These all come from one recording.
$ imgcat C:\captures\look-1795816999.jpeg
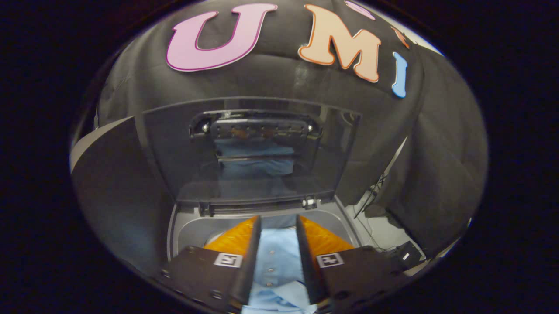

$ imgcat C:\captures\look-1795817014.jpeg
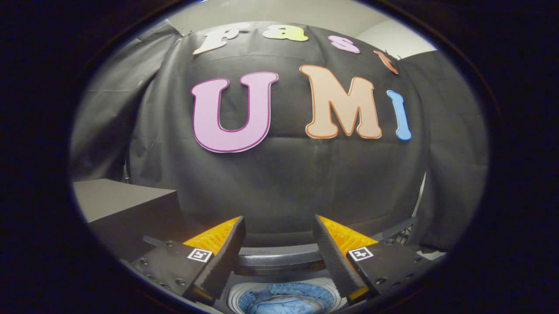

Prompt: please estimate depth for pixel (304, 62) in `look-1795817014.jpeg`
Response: 16.2 inches

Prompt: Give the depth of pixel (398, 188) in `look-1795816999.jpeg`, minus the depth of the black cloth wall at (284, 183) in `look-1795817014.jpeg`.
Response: 13.6 inches

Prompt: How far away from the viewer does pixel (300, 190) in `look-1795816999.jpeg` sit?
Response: 10.9 inches

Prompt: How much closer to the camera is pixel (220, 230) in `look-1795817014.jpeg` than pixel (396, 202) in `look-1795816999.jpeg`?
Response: 26.5 inches

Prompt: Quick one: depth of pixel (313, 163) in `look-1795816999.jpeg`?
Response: 9.9 inches

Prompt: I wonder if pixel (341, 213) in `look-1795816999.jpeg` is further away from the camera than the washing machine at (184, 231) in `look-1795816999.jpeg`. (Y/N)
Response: Y

